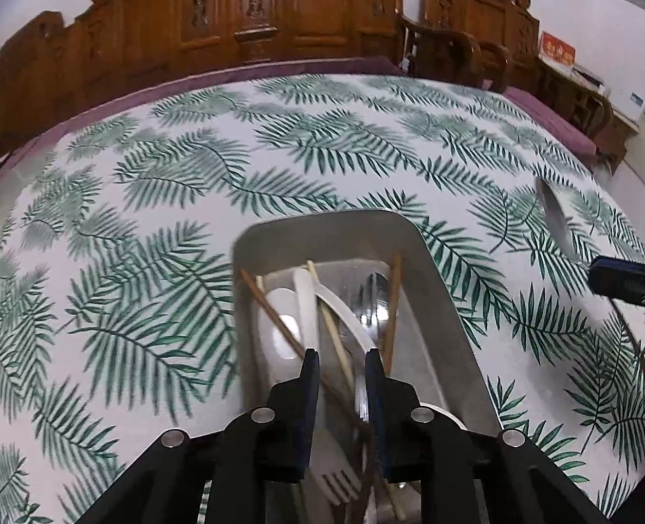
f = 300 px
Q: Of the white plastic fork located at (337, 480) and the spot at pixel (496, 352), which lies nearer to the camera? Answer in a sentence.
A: The white plastic fork located at (337, 480) is nearer.
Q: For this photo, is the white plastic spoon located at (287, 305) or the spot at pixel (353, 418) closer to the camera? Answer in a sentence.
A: I'd say the spot at pixel (353, 418).
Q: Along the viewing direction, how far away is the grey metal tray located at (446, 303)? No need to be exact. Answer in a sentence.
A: That's 17 cm.
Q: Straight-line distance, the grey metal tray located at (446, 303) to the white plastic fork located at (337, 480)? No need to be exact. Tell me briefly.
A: Roughly 12 cm in a straight line.
